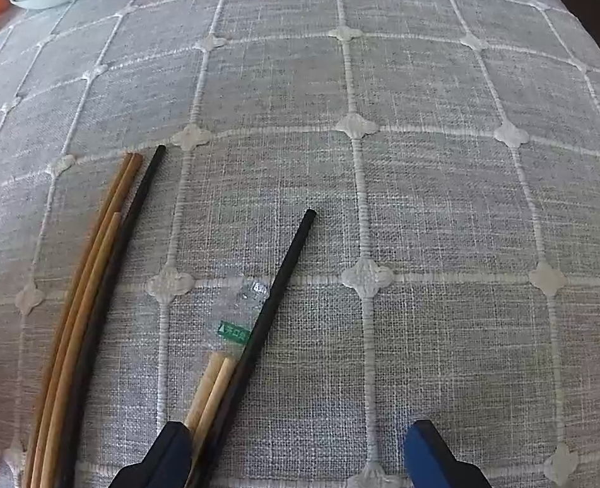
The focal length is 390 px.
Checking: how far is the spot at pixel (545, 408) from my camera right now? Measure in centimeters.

11 centimeters

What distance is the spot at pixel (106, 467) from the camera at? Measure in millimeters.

111 millimeters

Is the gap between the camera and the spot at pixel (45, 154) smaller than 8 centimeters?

no

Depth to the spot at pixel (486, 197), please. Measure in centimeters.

14 centimeters

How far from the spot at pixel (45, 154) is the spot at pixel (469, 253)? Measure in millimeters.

210 millimeters

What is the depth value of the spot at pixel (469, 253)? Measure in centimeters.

14 centimeters

